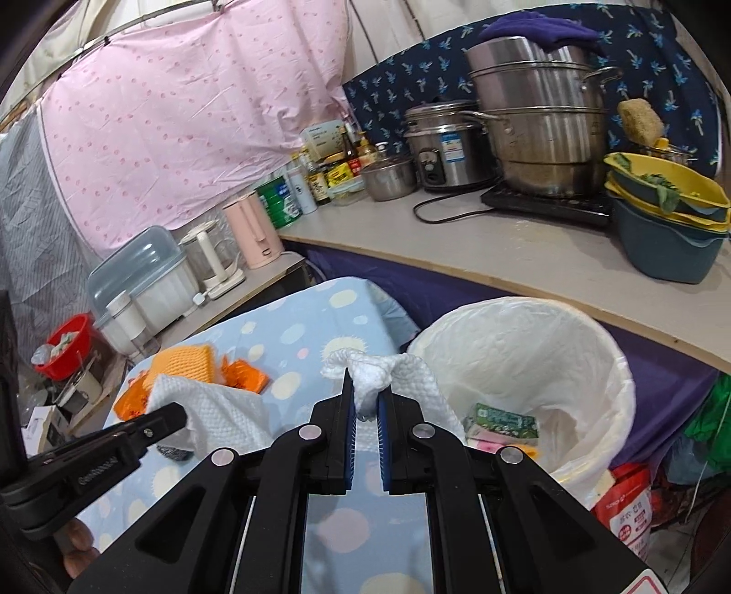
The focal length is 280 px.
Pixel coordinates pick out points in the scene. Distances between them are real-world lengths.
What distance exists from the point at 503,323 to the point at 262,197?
91.6cm

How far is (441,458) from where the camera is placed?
64mm

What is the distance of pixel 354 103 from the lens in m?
1.067

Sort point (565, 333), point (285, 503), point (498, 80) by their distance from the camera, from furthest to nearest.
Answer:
point (498, 80)
point (565, 333)
point (285, 503)

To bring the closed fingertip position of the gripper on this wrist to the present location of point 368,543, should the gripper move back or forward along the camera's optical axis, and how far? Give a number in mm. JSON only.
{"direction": "forward", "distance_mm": 54}

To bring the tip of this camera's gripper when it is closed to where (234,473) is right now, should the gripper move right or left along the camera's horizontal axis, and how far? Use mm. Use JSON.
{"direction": "left", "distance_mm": 36}

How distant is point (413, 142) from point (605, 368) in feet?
2.339

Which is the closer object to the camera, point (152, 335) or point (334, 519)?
point (334, 519)

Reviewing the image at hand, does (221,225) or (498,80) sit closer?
(498,80)

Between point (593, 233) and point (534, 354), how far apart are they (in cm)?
25.6

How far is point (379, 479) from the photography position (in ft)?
0.777

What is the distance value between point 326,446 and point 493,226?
1.722 feet

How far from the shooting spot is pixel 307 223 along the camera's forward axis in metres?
0.927

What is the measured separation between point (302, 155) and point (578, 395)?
49.24 inches

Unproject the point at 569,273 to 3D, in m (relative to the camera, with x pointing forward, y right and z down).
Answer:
(0.320, 0.282, -0.048)

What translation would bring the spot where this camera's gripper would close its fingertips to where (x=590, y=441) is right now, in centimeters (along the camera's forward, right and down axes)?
(5.2, 20.8, 8.9)

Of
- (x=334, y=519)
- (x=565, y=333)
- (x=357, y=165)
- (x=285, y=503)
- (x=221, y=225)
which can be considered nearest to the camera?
(x=285, y=503)

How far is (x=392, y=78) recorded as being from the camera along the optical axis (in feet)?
2.739

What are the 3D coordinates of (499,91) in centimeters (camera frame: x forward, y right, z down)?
(36.2, 24.1, -39.4)

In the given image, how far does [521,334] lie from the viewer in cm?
34.9

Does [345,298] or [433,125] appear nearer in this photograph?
[345,298]

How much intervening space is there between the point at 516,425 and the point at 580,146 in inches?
19.23

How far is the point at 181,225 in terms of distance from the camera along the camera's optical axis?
2.809ft

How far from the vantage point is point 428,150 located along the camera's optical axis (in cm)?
65.7

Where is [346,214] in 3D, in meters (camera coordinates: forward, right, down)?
(0.869, -0.067, -0.297)

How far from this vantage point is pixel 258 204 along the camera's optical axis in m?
0.832

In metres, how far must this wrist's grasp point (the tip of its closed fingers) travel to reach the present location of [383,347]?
0.260
